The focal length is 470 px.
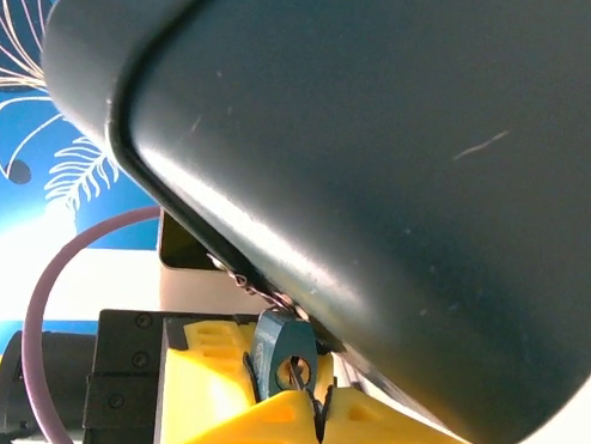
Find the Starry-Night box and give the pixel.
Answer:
(438,160)

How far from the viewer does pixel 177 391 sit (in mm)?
128

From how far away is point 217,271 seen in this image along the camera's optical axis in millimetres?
197

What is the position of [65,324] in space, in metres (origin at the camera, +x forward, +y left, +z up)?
(0.770, 0.376, -0.168)

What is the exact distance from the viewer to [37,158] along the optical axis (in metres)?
0.69

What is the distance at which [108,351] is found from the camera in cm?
17.7

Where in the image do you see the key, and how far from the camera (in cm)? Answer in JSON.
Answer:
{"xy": [297, 376], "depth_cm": 11.9}

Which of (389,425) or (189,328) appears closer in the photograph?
(389,425)

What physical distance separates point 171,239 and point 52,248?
63.1 cm

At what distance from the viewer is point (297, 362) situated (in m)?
0.12

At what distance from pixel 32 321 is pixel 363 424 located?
178 mm

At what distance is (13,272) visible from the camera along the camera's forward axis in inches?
29.05

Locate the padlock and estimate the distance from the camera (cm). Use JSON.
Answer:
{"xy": [280, 345], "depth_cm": 11.9}

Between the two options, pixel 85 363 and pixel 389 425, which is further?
pixel 85 363

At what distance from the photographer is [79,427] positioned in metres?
0.22

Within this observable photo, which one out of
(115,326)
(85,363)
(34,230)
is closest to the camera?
(115,326)

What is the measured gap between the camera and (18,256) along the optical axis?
73.1 cm

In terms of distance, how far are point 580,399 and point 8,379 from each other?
0.27 meters

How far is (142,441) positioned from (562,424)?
0.19 metres

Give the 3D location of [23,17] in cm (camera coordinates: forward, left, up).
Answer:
(63.6, 35.6, 26.8)
